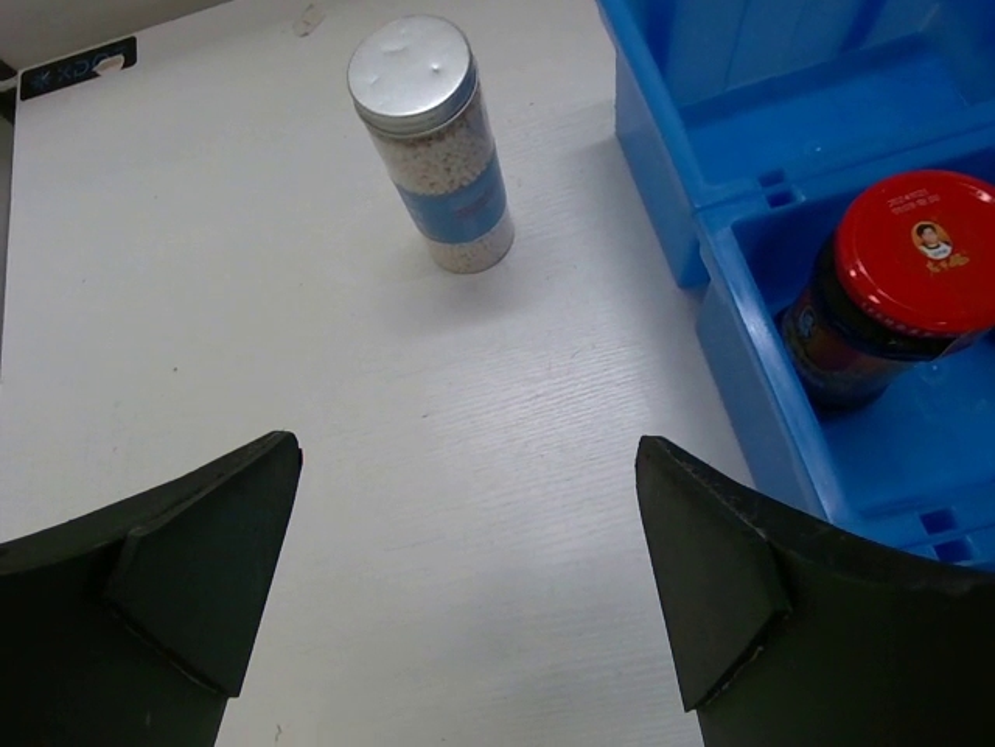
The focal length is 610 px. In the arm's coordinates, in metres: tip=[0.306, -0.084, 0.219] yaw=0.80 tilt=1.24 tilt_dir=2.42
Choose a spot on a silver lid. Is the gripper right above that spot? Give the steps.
Silver lid: at (412, 70)
Where the gripper would land: (528, 535)
Error right in the picture ≈ -0.037 m
Error up in the picture ≈ 0.184 m
Picture right, in the arm's axes = (cos(yaw), sin(yaw)) = (cos(0.80), sin(0.80)) = (0.697, 0.717)
Picture up, in the arm's axes = (-sin(yaw), cos(yaw)) = (-0.717, 0.697)
Move = error right * picture right + error up * picture up = -0.037 * (0.697, 0.717) + 0.184 * (-0.717, 0.697) = (-0.158, 0.102) m
Goal = tip + move = (0.306, -0.084) + (-0.158, 0.102) = (0.148, 0.018) m
Distance to move = sqrt((-0.158)^2 + 0.102^2) = 0.188 m
Lined up (within 0.02 m)? 0.188 >= 0.02, so no
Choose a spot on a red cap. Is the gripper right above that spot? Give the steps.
Red cap: at (918, 237)
Where the gripper would land: (528, 535)
Error right in the picture ≈ 0.153 m
Error up in the picture ≈ 0.089 m
Picture right, in the arm's axes = (cos(yaw), sin(yaw)) = (cos(0.80), sin(0.80)) = (0.697, 0.717)
Picture up, in the arm's axes = (-sin(yaw), cos(yaw)) = (-0.717, 0.697)
Move = error right * picture right + error up * picture up = 0.153 * (0.697, 0.717) + 0.089 * (-0.717, 0.697) = (0.043, 0.172) m
Goal = tip + move = (0.306, -0.084) + (0.043, 0.172) = (0.349, 0.088) m
Distance to move = sqrt(0.043^2 + 0.172^2) = 0.177 m
Lined up (within 0.02 m)? 0.177 >= 0.02, so no
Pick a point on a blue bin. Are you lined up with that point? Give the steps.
Blue bin: at (765, 109)
Where the gripper would land: (528, 535)
Error right in the picture ≈ 0.162 m
Error up in the picture ≈ 0.269 m
Picture right, in the arm's axes = (cos(yaw), sin(yaw)) = (cos(0.80), sin(0.80)) = (0.697, 0.717)
Picture up, in the arm's axes = (-sin(yaw), cos(yaw)) = (-0.717, 0.697)
Move = error right * picture right + error up * picture up = 0.162 * (0.697, 0.717) + 0.269 * (-0.717, 0.697) = (-0.080, 0.304) m
Goal = tip + move = (0.306, -0.084) + (-0.080, 0.304) = (0.226, 0.220) m
Distance to move = sqrt((-0.080)^2 + 0.304^2) = 0.314 m
Lined up (within 0.02 m)? 0.314 >= 0.02, so no
